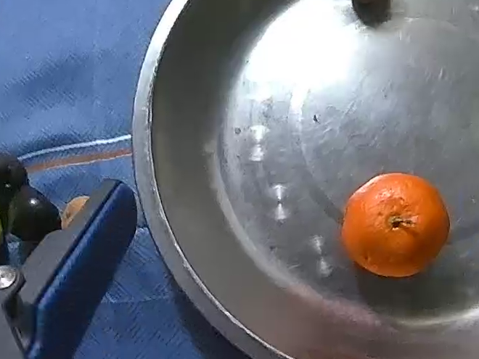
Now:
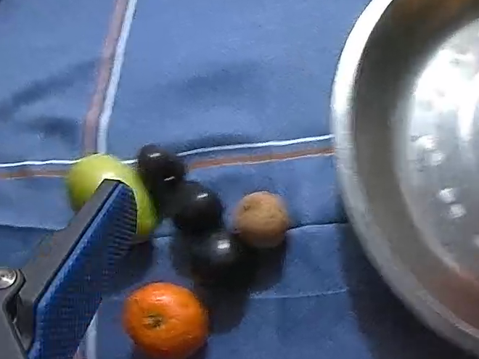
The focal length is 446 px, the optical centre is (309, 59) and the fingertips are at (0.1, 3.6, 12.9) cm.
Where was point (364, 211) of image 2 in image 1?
[161, 222]
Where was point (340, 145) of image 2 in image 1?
[137, 148]
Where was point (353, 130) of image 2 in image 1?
[150, 130]
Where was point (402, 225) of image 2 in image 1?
[215, 232]
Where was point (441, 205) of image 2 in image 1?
[269, 204]
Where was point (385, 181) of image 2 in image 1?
[196, 183]
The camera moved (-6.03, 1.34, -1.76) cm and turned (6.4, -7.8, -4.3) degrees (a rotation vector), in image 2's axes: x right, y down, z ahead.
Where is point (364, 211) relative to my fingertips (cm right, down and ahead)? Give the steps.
In image 1: (161, 222)
Lens distortion: too large to triangulate
Depth by eye ≈ 16.7 cm
Right of the camera ≈ 2.2 cm
Down from the camera ≈ 6.0 cm
Offset = (right, down, depth) − fingertips = (2.2, 6.0, 16.7) − (0.1, 3.6, 12.9) = (2.1, 2.4, 3.8) cm
Between the fingers? no
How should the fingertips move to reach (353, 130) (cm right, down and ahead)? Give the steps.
In image 1: (150, 130)
Lens distortion: small
Corrected for the turn = (150, 130) rotated by (-6.4, 7.8, 4.3) degrees = (206, 169)
Parallax in x = 206 − 353 = -147 px
Pixels from centre = 206 − 309 = -103 px
Depth = (focal length × move right − pixels from centre × move ahead) / parallax = (446 × (-6.03) − (-103) × (-1.76)) / (-147) = (-2689.38 − 181.28) / (-147) = -2870.66 / (-147) = 19.5 cm
Right of the camera = (x − centre x) × depth / focal length = (353 − 309) × 19.5 / 446 = 1.9 cm
Down from the camera = (y − centre y) × depth / focal length = (130 − 59) × 19.5 / 446 = 3.1 cm
Offset = (right, down, depth) − fingertips = (1.9, 3.1, 19.5) − (0.1, 3.6, 12.9) = (1.8, -0.5, 6.6) cm
Between the fingers? no
